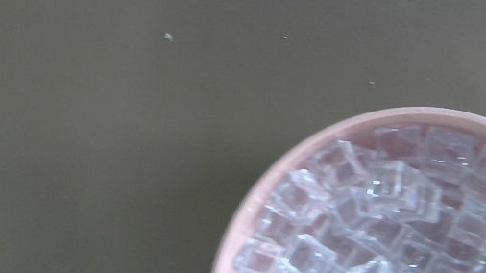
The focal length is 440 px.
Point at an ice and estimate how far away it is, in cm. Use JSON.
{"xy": [300, 198], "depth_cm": 24.3}
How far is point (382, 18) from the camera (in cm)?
31.8
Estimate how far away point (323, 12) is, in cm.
32.0
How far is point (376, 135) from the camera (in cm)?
24.6
